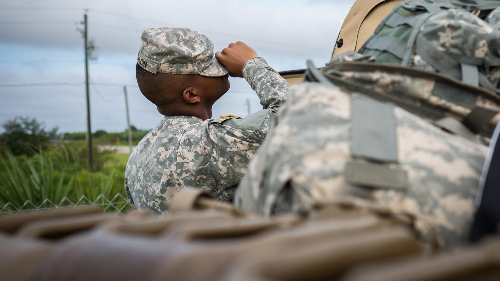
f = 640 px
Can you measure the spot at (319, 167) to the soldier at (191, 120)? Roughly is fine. 3 feet
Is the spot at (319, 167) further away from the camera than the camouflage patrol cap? Nope
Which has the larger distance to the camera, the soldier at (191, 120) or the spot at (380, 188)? The soldier at (191, 120)
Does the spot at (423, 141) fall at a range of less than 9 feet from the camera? Yep
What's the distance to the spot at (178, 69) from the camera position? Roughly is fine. 6 feet
